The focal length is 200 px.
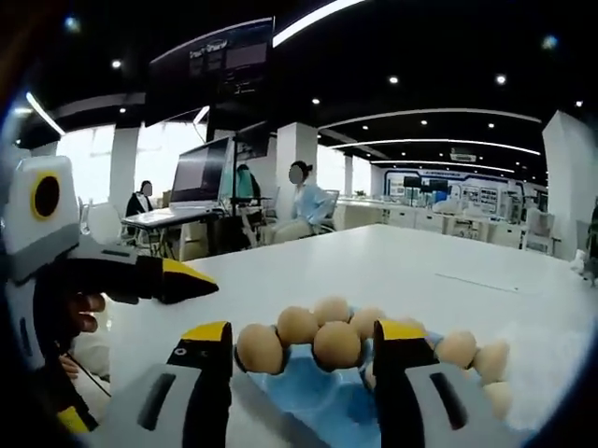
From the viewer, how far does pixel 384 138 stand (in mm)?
5037

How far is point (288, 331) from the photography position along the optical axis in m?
0.165

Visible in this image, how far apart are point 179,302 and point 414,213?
9.083 feet

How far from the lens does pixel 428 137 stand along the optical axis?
412.9 cm

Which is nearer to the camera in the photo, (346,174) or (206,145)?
(206,145)

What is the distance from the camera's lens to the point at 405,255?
0.533 metres

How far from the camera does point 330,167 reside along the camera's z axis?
5559 millimetres

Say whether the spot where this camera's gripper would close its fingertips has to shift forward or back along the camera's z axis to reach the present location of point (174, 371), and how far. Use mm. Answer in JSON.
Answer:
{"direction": "back", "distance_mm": 75}

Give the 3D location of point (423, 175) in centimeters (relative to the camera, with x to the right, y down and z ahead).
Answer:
(405.7, -189.7, 550.1)

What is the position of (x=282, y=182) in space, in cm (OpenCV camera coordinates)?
(-46.2, -116.8, 456.4)

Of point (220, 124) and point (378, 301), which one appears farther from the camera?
point (220, 124)

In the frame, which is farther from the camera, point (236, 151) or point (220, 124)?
point (220, 124)

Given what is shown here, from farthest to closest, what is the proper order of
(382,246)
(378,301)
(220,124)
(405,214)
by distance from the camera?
(220,124) → (405,214) → (382,246) → (378,301)

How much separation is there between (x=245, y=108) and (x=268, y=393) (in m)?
4.590

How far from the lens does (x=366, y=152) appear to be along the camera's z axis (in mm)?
5382

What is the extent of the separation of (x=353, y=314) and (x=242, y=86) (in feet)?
2.374

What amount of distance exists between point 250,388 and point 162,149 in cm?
480.5

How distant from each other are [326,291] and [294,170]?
6.895ft

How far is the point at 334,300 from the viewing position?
0.207m

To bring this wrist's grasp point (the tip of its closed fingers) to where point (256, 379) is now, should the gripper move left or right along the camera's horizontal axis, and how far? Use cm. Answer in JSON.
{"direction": "left", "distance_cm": 4.6}

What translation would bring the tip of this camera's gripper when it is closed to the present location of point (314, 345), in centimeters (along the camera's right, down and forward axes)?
(-0.1, 4.2, 2.1)

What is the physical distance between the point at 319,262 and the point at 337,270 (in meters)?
0.060

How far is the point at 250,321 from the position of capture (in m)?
0.239

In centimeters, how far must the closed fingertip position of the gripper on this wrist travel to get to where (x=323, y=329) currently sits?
3.9

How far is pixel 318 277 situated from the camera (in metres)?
0.392

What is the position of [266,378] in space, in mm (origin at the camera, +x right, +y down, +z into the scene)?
(-27, 111, 117)

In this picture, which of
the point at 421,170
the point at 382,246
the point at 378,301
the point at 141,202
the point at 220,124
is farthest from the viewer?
the point at 421,170
